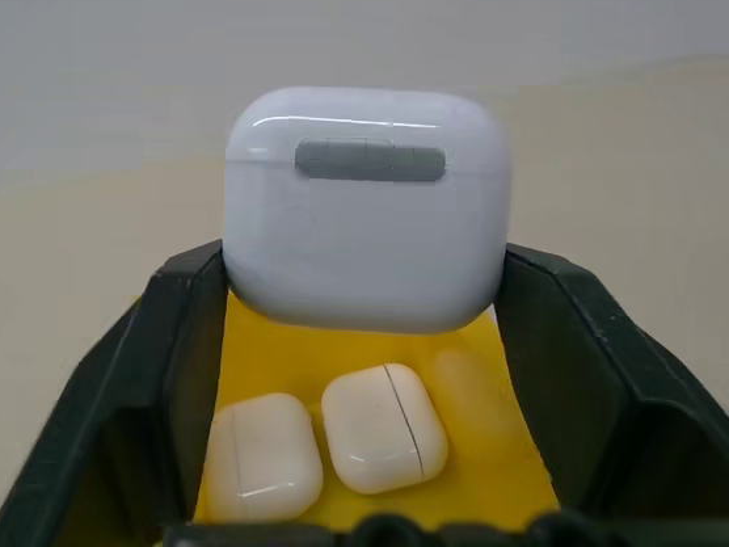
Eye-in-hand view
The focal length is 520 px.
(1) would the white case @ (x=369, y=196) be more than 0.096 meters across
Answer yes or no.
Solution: no
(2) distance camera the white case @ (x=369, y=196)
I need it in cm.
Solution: 8.4
